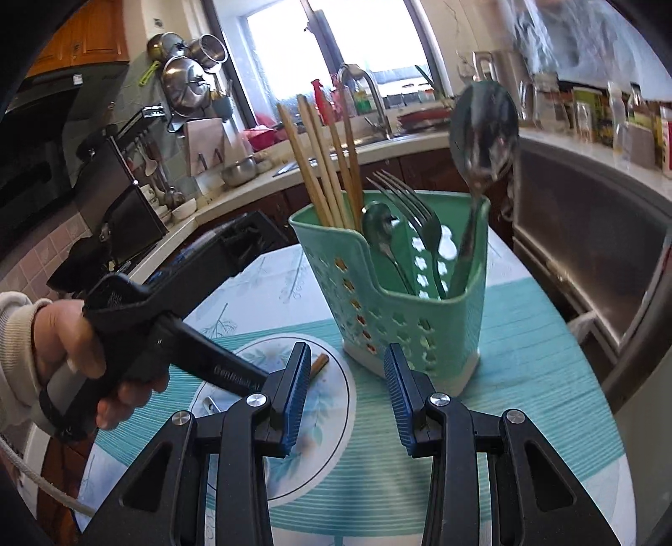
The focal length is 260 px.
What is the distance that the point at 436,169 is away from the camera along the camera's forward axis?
790mm

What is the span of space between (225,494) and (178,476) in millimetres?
14

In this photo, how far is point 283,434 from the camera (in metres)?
0.065

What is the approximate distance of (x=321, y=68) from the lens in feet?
3.834

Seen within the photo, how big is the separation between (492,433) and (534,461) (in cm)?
1.7

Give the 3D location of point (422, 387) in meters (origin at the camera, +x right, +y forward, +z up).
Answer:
(0.026, 0.083, -0.034)

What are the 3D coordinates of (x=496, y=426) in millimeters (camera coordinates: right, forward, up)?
(45, 61, -41)

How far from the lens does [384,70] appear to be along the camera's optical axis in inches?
45.24

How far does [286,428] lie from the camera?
0.068 metres

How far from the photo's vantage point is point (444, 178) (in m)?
0.804

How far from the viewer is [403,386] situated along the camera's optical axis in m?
0.084

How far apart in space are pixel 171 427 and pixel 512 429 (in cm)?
9.9

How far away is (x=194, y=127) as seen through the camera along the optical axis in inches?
32.64

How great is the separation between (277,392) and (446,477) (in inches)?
2.36

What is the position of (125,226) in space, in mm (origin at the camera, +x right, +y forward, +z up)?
(-831, 700, 238)

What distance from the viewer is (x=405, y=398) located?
0.254 ft

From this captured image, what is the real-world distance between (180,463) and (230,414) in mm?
24

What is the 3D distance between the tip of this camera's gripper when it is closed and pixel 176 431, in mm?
89
